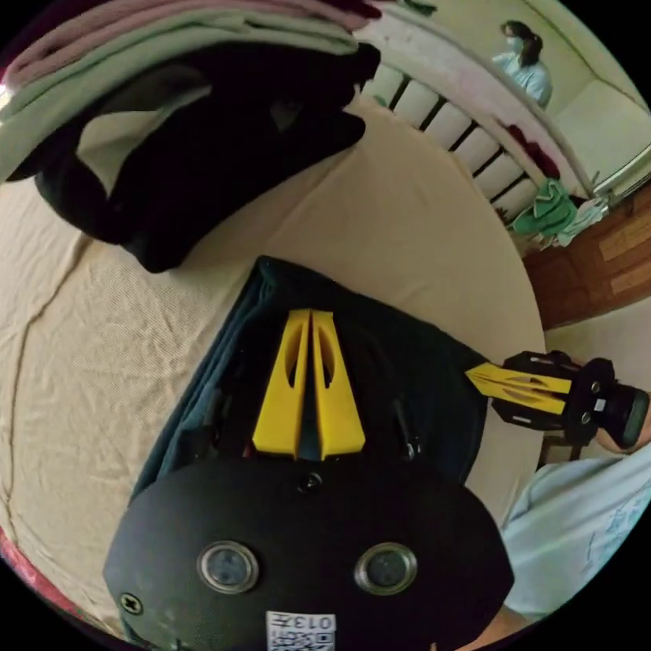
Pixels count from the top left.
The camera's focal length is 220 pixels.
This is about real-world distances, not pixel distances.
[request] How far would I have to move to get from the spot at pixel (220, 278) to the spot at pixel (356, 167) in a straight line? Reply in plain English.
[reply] The spot at pixel (220, 278) and the spot at pixel (356, 167) are 8.0 inches apart.
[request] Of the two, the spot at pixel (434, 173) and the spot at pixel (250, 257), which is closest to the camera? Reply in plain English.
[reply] From the camera's viewpoint, the closer of the spot at pixel (434, 173) and the spot at pixel (250, 257) is the spot at pixel (250, 257).
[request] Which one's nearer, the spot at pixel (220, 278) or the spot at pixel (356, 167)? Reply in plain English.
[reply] Between the spot at pixel (220, 278) and the spot at pixel (356, 167), the lens is nearest to the spot at pixel (220, 278).
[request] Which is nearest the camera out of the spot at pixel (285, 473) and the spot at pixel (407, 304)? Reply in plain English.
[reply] Out of the spot at pixel (285, 473) and the spot at pixel (407, 304), closest to the camera is the spot at pixel (285, 473).
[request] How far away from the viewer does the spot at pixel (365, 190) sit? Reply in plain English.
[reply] From the look of it, the spot at pixel (365, 190) is 8.5 inches from the camera.
